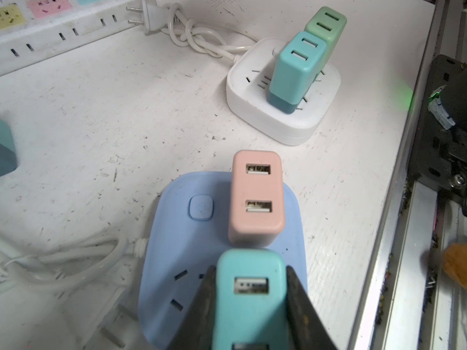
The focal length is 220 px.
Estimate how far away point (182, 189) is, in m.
0.14
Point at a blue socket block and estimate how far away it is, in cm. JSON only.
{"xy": [176, 242], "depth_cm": 12.3}
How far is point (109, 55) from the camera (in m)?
0.24
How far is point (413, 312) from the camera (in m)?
0.15
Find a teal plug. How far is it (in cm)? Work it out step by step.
Position in the image: (250, 285)
Endpoints: (216, 299), (285, 299)
Span in pixels = 285 - 216 = 69 px
Real span: about 2.4 cm
Depth = focal length * real span / span in pixels = 220 * 2.4 / 69 = 7.7 cm
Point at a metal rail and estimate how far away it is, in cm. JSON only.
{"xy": [409, 199], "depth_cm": 20.0}
